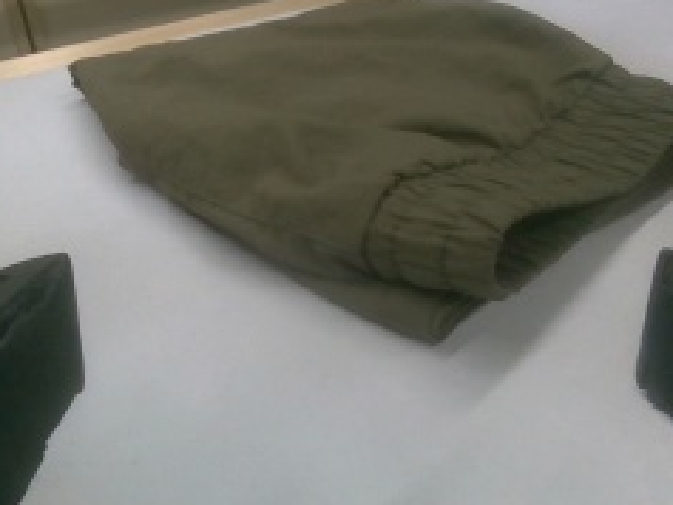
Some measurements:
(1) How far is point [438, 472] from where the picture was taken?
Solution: 170 millimeters.
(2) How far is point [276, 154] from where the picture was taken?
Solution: 244 millimeters.
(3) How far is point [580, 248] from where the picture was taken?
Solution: 248 millimeters.
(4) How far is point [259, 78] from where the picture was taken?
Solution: 323 millimeters.
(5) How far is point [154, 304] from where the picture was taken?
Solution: 221 millimeters.
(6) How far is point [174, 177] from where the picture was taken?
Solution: 259 millimeters.
